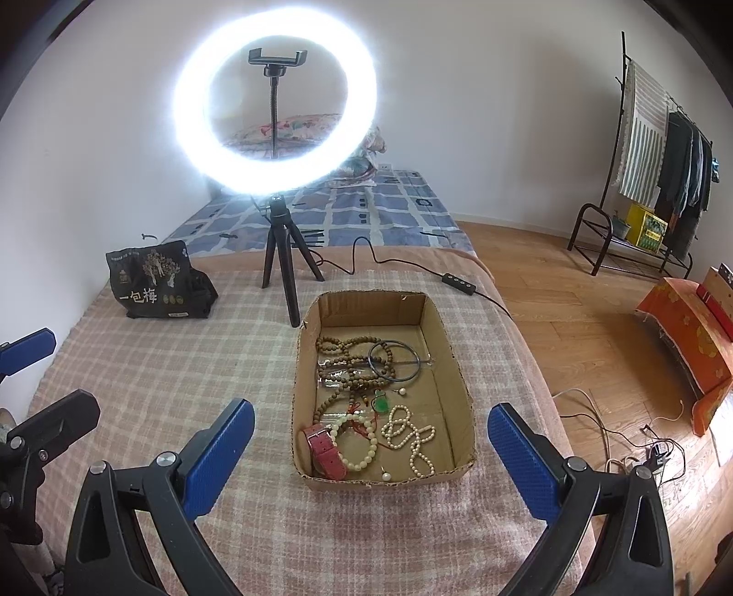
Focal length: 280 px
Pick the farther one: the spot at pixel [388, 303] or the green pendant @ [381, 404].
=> spot at pixel [388, 303]
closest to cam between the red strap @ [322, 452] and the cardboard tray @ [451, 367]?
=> red strap
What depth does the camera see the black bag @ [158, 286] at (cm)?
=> 41.1
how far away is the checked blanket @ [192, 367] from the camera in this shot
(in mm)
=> 365
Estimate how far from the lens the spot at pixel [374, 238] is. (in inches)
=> 28.5
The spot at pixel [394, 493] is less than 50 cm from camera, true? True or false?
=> true
